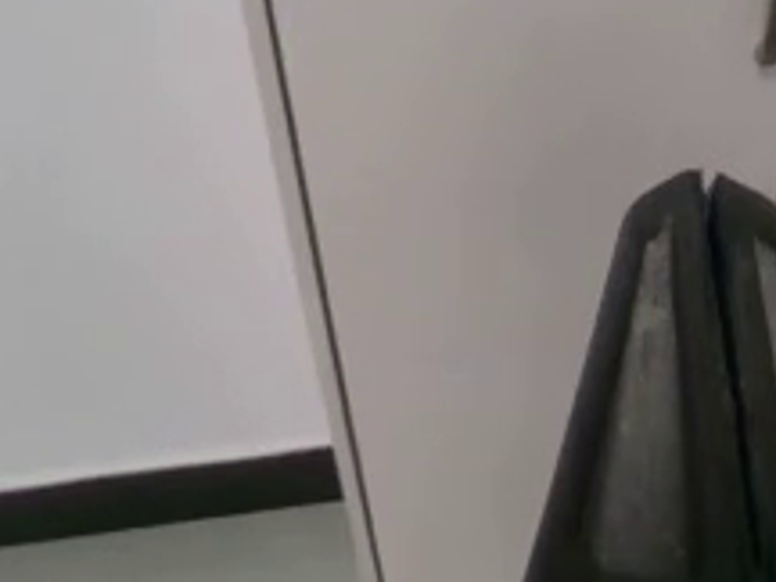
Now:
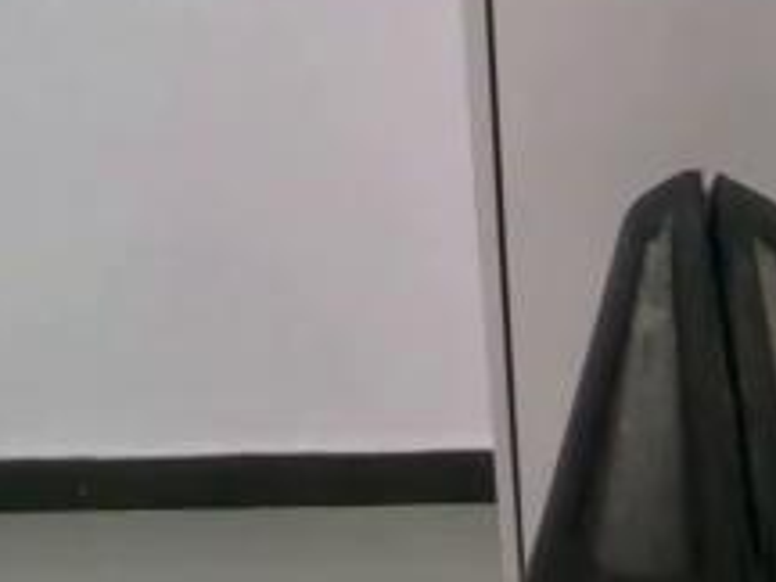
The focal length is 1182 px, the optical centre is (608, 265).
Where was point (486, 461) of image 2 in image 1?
[327, 458]
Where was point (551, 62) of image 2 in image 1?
[331, 35]
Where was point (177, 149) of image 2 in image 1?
out of view
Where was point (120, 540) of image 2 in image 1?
out of view
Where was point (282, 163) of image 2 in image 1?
[99, 178]
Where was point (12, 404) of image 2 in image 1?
out of view
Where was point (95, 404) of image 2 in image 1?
out of view
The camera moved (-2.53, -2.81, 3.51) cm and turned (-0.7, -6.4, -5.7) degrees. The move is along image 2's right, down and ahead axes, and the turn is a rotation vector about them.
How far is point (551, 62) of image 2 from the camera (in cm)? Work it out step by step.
Match in image 1: (331, 35)
Lens distortion: small
With the camera's turn undone = (331, 35) rotated by (0.7, 6.4, 5.7) degrees = (491, 5)
Parallax in x = 491 - 551 = -60 px
Pixels from centre = 491 - 608 = -117 px
Depth = (focal length * move right - pixels from centre * move ahead) / parallax = (1182 * (-2.53) - (-117) * 3.51) / (-60) = (-2990.46 - (-410.67)) / (-60) = -2579.79 / (-60) = 43.0 cm
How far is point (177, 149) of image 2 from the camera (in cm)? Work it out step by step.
Match in image 1: out of view, so can't triangulate
Depth by eye: about 75.0 cm
